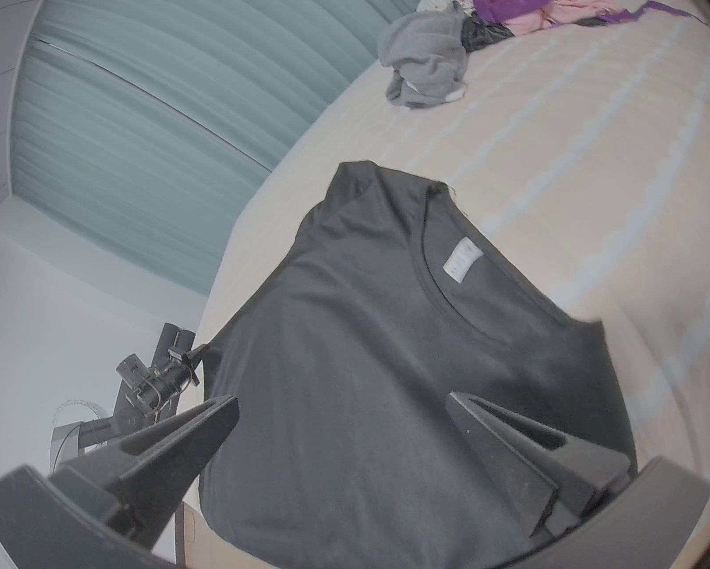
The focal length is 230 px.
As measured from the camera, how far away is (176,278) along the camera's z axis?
209.8cm

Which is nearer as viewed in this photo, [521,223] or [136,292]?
[521,223]

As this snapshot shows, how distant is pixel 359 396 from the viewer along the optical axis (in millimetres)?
180

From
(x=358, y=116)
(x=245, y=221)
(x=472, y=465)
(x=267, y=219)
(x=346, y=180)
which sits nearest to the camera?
(x=472, y=465)

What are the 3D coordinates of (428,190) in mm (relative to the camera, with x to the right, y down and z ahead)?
(78, -97, 225)

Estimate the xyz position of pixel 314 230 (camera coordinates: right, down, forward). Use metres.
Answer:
(-0.062, -0.084, 0.346)

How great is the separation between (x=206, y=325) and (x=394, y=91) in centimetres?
90.1

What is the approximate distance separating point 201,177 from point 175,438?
6.148 feet

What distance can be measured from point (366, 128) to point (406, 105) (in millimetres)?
137

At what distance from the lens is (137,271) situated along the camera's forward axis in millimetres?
1793

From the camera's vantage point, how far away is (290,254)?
388mm

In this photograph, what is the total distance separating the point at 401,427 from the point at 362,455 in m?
0.041

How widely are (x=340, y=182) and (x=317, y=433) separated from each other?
33.7 centimetres

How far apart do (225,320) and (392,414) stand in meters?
0.562

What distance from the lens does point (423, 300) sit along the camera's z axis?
18.0 cm

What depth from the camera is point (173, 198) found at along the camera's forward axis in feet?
4.687

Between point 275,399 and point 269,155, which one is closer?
point 275,399

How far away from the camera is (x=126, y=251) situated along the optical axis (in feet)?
5.386

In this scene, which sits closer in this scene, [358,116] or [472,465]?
[472,465]

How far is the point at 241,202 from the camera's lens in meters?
1.574

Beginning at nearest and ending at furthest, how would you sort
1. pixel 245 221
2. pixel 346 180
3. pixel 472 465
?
1. pixel 472 465
2. pixel 346 180
3. pixel 245 221

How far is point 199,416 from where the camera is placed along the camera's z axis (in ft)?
0.209

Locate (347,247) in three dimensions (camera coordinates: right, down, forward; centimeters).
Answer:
(-0.8, -4.5, 27.9)
